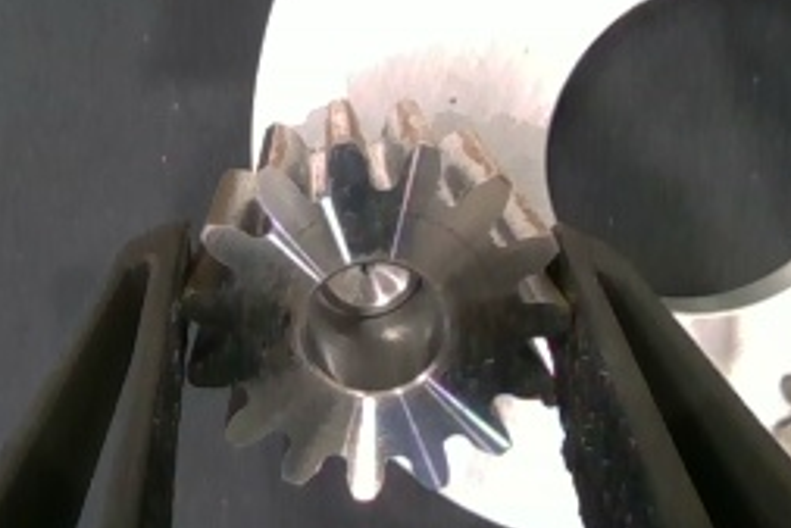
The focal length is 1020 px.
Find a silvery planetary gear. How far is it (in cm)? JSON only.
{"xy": [379, 304], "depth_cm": 11.8}
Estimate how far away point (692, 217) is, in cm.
16.1
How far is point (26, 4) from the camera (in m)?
0.154
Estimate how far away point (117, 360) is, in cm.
10.1
